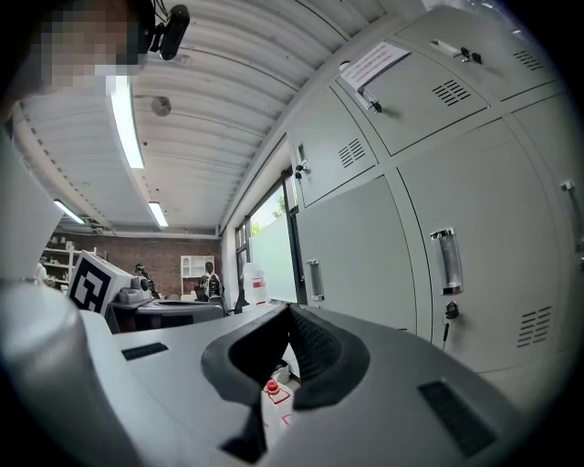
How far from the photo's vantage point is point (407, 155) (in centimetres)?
20.5

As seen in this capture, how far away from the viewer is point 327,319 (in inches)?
3.07

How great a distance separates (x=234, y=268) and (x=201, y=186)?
2.171 m

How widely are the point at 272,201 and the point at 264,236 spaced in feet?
2.073

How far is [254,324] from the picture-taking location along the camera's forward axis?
7.3cm

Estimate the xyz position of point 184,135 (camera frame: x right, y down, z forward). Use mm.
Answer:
(-1317, -1229, 1216)

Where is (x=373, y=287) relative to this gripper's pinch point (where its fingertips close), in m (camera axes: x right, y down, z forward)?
(0.180, 0.058, 0.150)

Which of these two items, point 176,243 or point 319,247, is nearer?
point 319,247

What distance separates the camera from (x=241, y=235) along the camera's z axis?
348.6cm

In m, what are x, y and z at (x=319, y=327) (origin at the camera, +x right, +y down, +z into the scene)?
(0.016, 0.053, 0.070)

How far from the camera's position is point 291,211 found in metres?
1.656

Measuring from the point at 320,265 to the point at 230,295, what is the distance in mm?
3593

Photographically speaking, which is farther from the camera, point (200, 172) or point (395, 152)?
point (200, 172)

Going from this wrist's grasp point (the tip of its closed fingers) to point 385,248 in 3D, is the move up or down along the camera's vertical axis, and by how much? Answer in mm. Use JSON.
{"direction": "up", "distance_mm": 26}

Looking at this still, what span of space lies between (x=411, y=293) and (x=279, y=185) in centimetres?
208.8

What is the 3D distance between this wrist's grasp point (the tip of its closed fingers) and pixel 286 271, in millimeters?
1738

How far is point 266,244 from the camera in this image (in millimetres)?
2283

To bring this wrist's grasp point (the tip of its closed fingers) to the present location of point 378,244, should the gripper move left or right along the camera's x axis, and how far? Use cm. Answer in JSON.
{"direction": "right", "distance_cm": 18.5}

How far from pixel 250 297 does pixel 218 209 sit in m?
2.575

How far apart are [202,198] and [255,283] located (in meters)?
2.297

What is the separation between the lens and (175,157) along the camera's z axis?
1459 mm

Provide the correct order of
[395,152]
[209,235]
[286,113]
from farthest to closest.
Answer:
[209,235] → [286,113] → [395,152]

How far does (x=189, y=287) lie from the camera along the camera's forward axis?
324.5 cm

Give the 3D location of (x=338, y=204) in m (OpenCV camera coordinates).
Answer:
(0.122, -0.079, 0.342)

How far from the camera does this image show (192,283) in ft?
10.888

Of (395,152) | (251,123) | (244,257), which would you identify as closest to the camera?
(395,152)

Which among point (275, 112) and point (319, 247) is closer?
point (319, 247)
